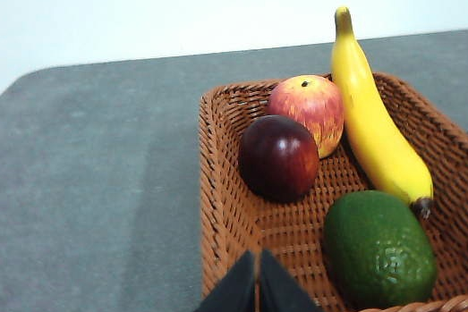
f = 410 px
Question: A robot reported the avocado as the less distant object compared with the red apple. Was that report accurate?
Answer: Yes.

Question: For 'the gripper does not have the avocado on its ___ side' to be inaccurate in the camera view, which word goes in the blank, left or right?
Answer: Right.

Question: If a push sent the dark red-purple fruit seen at 277,156 sliding away from the avocado, which direction would it head from the camera's viewpoint, right or left?
Answer: Left.

Question: If the gripper needs to retreat from the banana, does it go right or left from the camera's viewpoint?
Answer: Left.

Question: Which direction, left or right, should a viewer glance to move from the banana over to the dark red-purple fruit seen at 277,156 in this picture?
Answer: Left.

Question: If you stood opposite the camera facing the lens, which side is the red apple on, left or right?
Answer: Left.

